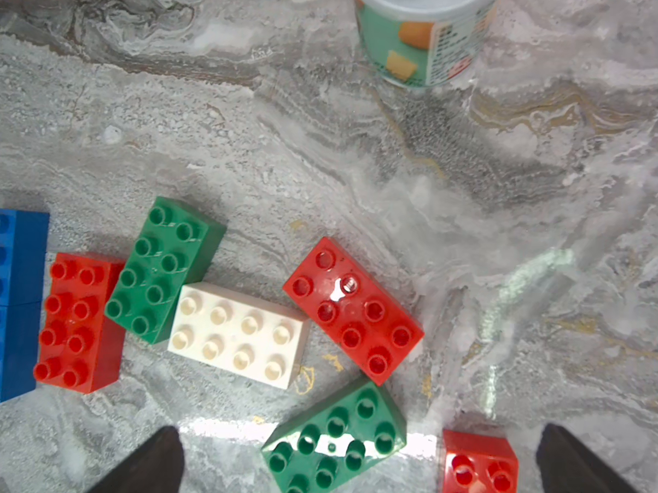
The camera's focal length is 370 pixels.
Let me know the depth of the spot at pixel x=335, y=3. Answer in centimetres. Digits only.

19.5

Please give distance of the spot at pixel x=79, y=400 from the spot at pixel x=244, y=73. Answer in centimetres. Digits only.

19.5

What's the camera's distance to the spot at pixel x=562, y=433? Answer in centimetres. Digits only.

8.4

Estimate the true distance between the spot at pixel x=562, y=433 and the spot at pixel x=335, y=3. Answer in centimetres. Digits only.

20.4

